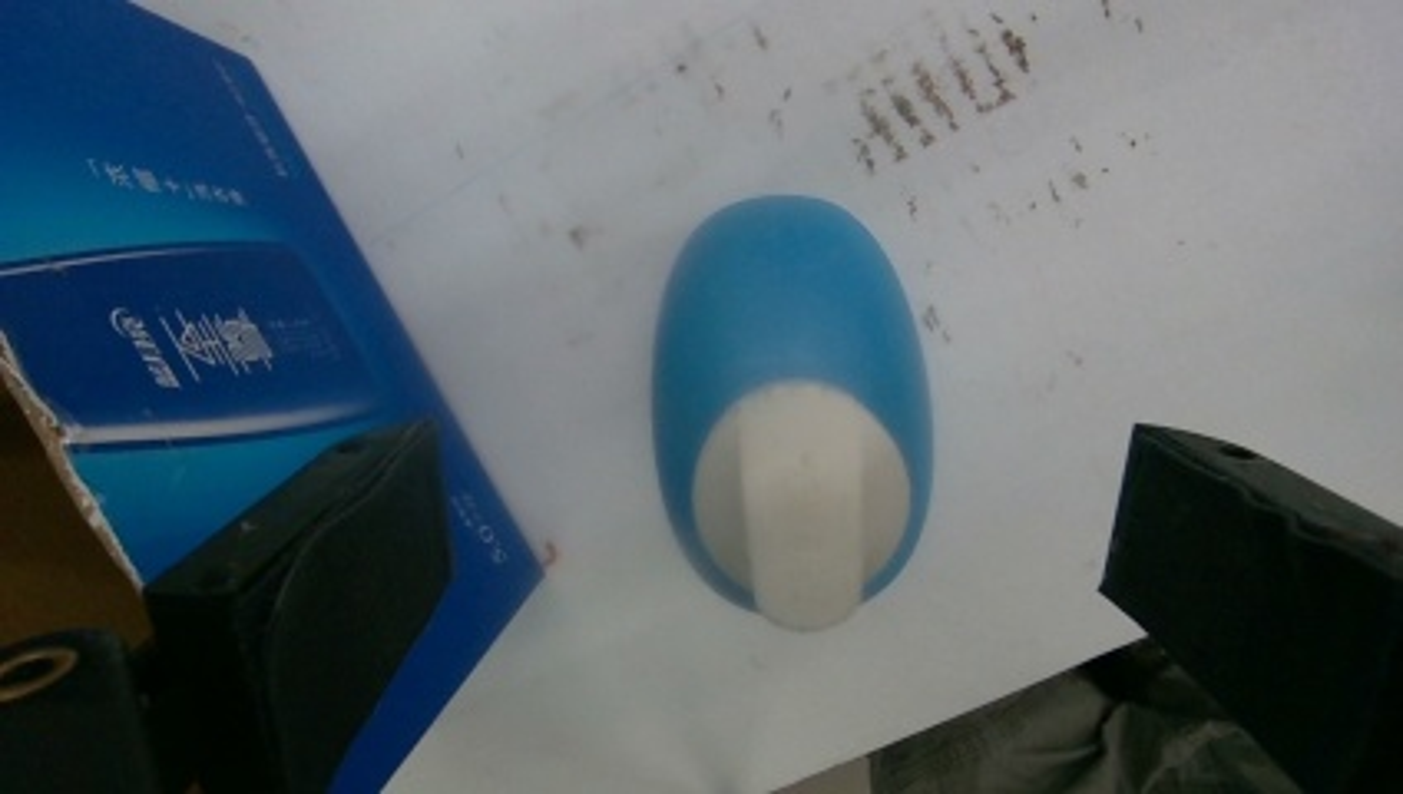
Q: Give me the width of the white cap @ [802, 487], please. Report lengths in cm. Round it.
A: ~3 cm
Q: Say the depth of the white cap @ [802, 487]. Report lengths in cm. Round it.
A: ~10 cm
